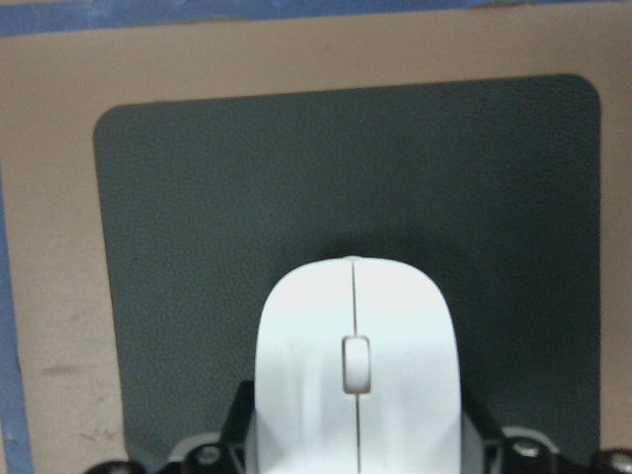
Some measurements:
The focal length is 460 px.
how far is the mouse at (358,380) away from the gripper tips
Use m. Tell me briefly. Straight-line range from the fingertips to the mouse at (358,380): 0.04 m.
